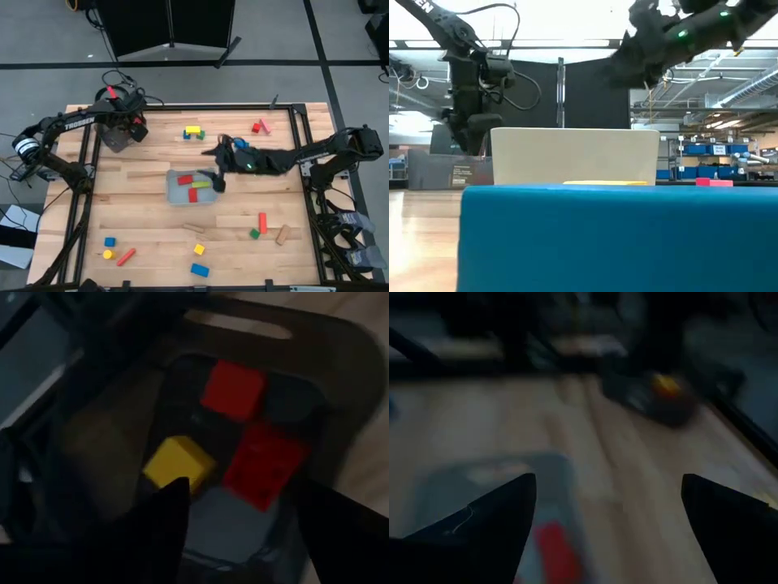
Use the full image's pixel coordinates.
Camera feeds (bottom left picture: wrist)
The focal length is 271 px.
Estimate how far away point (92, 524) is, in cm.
21.0
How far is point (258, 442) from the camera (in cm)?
14.7
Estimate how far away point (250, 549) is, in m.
0.191
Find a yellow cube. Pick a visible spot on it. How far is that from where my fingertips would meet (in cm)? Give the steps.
Where the fingertips would meet: at (245, 491), depth ≈ 11.0 cm
Yellow cube: at (178, 461), depth ≈ 16.2 cm
Ahead = object depth - fingertip depth = 16.2 - 11.0 = 5.2 cm
Right of the fingertips ≈ -3.5 cm
Down from the fingertips ≈ -0.9 cm
Total distance = √(ahead² + right² + down²) = √(5.2² + (-3.5)² + (-0.9)²) = 6.3 cm
